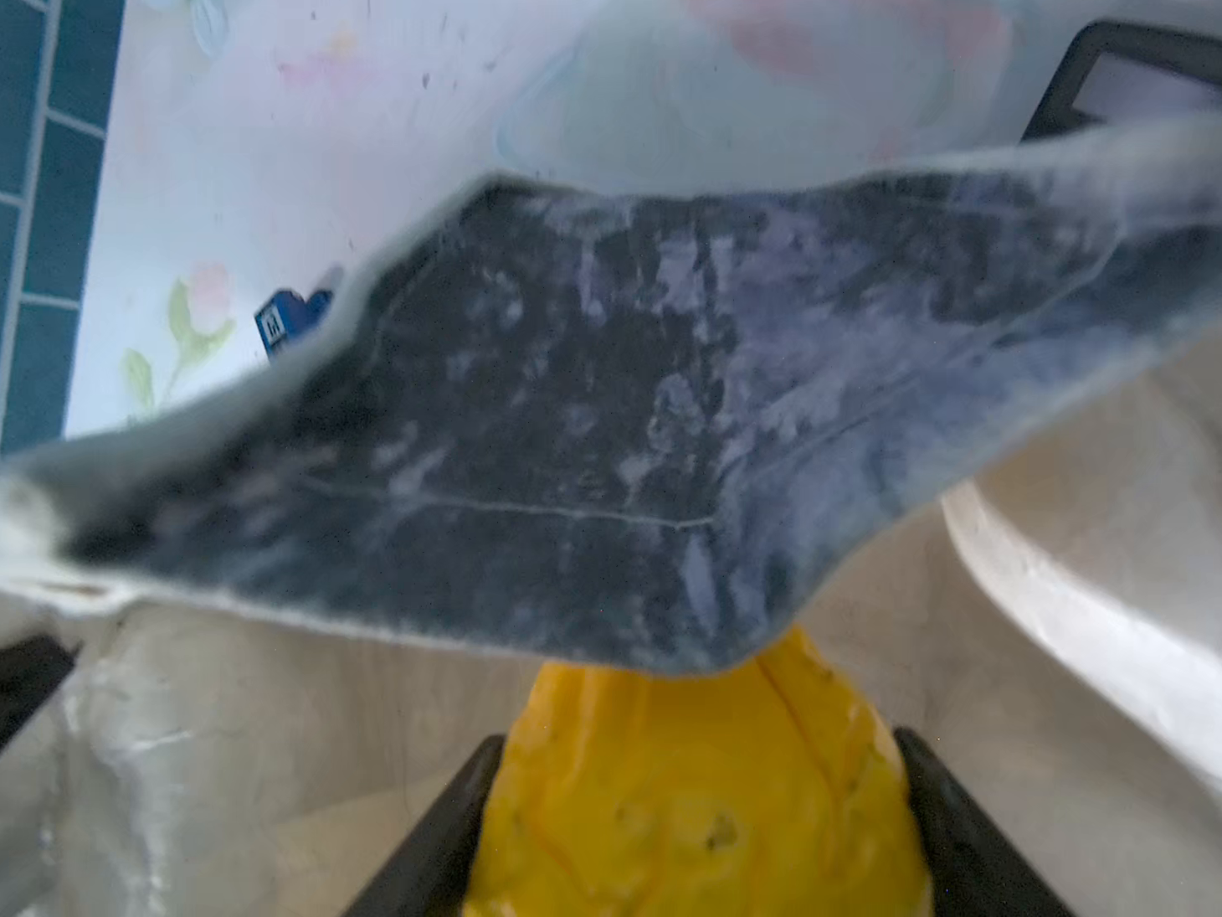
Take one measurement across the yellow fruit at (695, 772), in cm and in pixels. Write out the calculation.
True size ≈ 5.3 cm
Opposite edges: (499, 772), (905, 772)
Size in pixels = 905 − 499 = 406 px
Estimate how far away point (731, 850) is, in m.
0.063
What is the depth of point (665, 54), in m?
0.297
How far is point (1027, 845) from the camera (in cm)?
16.5
